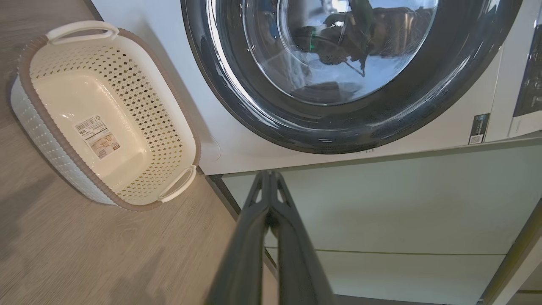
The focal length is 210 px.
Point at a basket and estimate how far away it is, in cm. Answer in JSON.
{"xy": [100, 110], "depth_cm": 42.1}
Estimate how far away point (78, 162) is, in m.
0.276
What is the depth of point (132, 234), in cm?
45.0
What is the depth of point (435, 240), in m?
0.574
